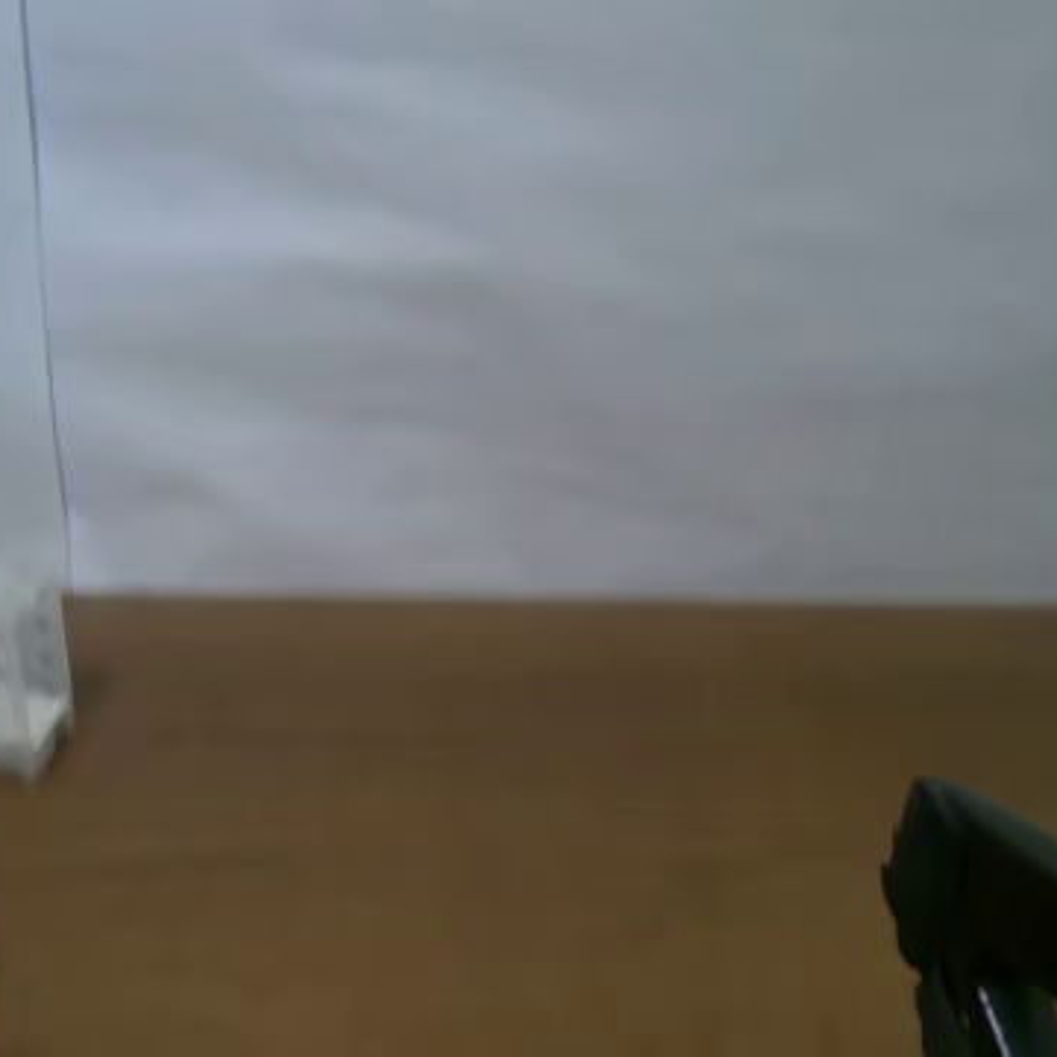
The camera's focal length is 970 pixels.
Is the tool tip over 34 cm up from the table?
Nope
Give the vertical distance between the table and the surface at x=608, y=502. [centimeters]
7.9 cm
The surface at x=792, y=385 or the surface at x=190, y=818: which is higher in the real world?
The surface at x=792, y=385
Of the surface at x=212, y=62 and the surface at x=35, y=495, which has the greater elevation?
The surface at x=212, y=62
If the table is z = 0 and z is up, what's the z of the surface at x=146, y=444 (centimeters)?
11.4 cm
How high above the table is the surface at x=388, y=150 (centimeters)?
29.7 cm
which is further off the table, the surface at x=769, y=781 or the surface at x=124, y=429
The surface at x=124, y=429
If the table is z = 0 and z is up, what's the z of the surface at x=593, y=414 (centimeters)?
14.0 cm
